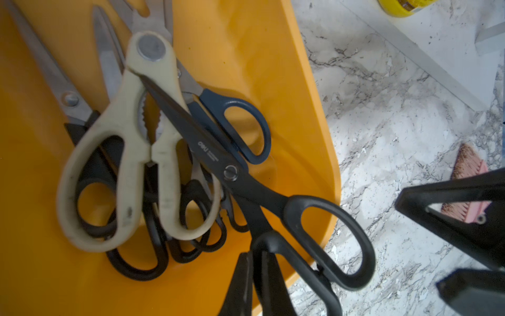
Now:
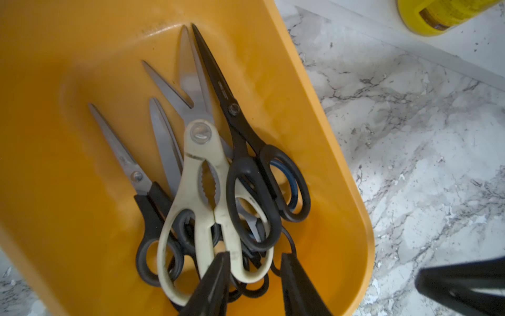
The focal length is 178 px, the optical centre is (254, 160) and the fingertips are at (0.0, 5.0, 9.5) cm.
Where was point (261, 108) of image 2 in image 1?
[236, 50]
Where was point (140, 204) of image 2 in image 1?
[74, 135]
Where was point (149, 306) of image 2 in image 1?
[73, 264]
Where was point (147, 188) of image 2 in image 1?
[85, 116]
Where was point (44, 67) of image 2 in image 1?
out of view
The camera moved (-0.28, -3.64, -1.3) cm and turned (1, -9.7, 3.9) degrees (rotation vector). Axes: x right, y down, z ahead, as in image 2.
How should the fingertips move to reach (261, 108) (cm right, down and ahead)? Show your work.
Match in image 1: (236, 50)
Lens distortion: small
Corrected for the turn = (236, 50) rotated by (-1, 9.7, -3.9) degrees = (259, 55)
Disparity in y = 55 - 108 = -53 px
Pixels from centre = 55 - 160 = -105 px
Depth = (focal length × move down - pixels from centre × move ahead) / disparity = (178 × (-3.64) - (-105) × (-1.3)) / (-53) = (-647.92 - 136.5) / (-53) = -784.42 / (-53) = 14.8 cm
Right of the camera ≈ 0.6 cm
Down from the camera ≈ -4.1 cm
Offset = (right, down, depth) - fingertips = (0.6, -4.1, 14.8) - (0.0, 5.0, 9.5) = (0.6, -9.1, 5.3) cm
Would the fingertips close on that exact spot? no
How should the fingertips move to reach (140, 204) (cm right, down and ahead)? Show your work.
Match in image 1: (74, 135)
Lens distortion: small
Corrected for the turn = (74, 135) rotated by (-1, 9.7, -3.9) degrees = (126, 151)
Disparity in y = 151 - 204 = -53 px
Pixels from centre = 151 - 160 = -9 px
Depth = (focal length × move down - pixels from centre × move ahead) / disparity = (178 × (-3.64) - (-9) × (-1.3)) / (-53) = (-647.92 - 11.7) / (-53) = -659.62 / (-53) = 12.4 cm
Right of the camera ≈ -8.0 cm
Down from the camera ≈ 2.9 cm
Offset = (right, down, depth) - fingertips = (-8.0, 2.9, 12.4) - (0.0, 5.0, 9.5) = (-8.0, -2.1, 2.9) cm
Would the fingertips close on that exact spot? no
